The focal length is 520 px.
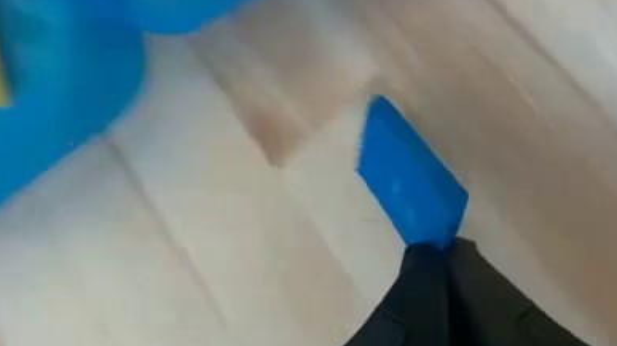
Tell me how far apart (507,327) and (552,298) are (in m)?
0.06

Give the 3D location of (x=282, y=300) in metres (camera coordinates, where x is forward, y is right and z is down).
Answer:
(0.156, -0.007, 0.038)

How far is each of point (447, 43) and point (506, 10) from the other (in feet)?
0.06

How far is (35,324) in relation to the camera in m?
0.21

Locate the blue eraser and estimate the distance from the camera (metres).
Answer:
(423,216), 0.119 metres

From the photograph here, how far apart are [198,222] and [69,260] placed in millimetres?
62

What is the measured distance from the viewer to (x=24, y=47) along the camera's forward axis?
0.22 m

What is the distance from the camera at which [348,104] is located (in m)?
0.15

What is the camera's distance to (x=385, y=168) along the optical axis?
5.26 inches

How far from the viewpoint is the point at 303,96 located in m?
0.16

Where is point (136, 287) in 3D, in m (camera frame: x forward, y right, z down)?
(0.186, -0.058, 0.039)

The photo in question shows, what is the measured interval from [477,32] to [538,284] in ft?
0.22

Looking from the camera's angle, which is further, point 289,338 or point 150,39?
point 150,39

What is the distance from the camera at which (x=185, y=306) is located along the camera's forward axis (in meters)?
0.17

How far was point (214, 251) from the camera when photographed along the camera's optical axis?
0.557 feet

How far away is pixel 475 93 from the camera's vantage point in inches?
5.10

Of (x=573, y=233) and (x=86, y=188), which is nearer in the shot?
(x=573, y=233)
